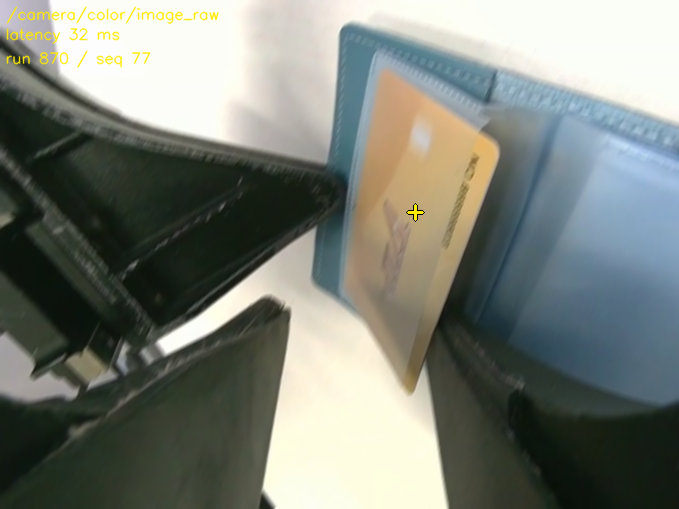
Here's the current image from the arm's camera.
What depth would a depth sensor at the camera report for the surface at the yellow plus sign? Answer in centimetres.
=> 12.7 centimetres
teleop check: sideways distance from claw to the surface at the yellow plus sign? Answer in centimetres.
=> right 1.7 centimetres
